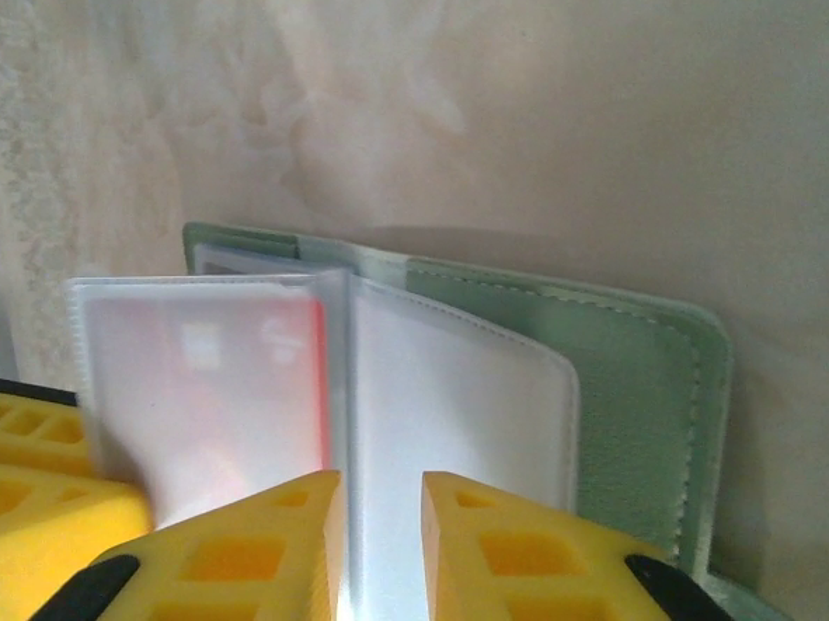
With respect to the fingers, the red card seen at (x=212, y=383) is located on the left.
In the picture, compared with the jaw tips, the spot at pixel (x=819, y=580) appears lower.
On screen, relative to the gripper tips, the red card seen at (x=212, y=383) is higher.
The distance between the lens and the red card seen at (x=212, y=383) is 12.4 cm.
